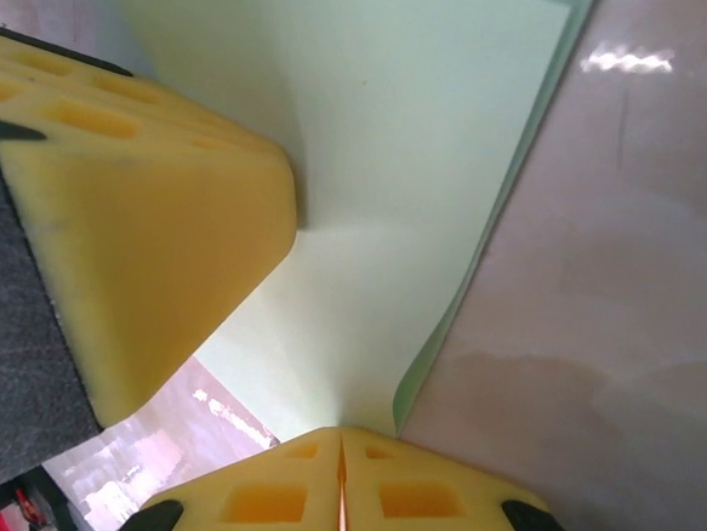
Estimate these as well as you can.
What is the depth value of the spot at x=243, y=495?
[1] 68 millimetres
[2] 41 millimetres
1

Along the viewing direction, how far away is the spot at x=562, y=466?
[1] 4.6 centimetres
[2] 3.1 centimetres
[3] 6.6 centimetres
3

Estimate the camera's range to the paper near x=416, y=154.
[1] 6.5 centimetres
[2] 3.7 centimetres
1

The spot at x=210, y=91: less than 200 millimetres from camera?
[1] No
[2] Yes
2

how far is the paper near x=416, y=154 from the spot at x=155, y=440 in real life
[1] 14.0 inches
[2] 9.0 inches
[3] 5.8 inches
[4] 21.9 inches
3

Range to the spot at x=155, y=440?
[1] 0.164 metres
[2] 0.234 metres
1

